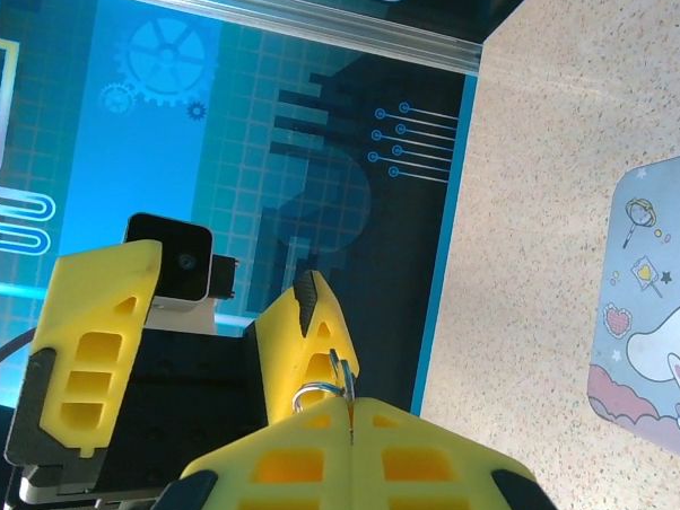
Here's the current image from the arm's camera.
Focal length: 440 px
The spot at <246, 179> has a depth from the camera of 72.3cm.
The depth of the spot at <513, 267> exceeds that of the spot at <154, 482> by 32.6cm.
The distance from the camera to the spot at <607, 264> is 23.2cm.
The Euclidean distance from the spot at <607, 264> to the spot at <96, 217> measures 70.2cm.
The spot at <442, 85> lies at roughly 75.7cm from the camera.
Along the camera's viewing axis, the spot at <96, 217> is 69.4cm out.
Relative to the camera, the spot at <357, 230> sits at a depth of 74.7cm.
